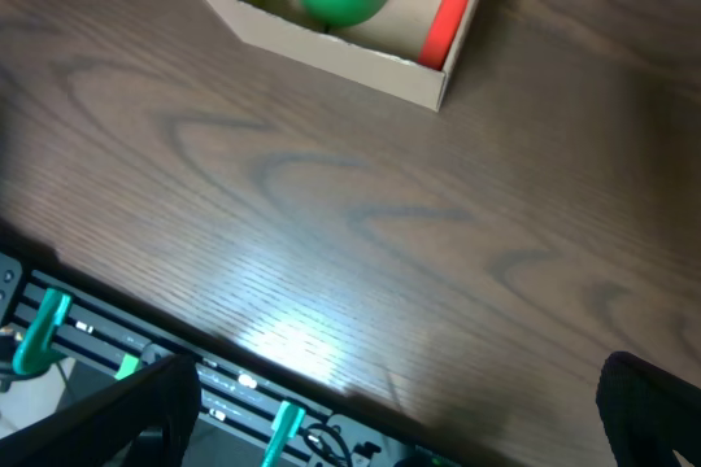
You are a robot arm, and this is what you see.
Report fingertip-to-box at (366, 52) range.
Approximately 25.2 centimeters.

